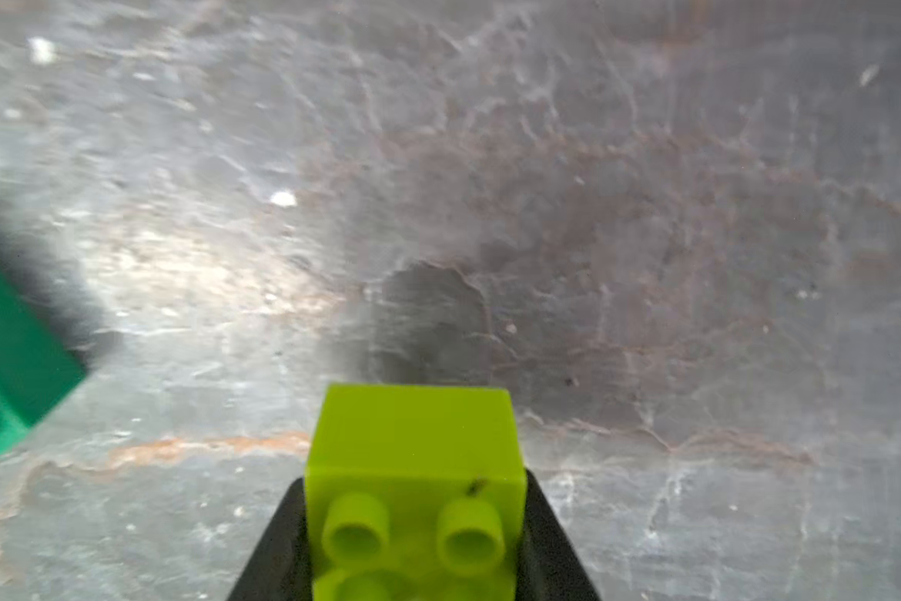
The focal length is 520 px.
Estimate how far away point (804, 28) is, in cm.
9.0
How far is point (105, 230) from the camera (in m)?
0.110
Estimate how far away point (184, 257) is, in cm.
11.1
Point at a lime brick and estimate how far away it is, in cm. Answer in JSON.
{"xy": [416, 475], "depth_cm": 7.6}
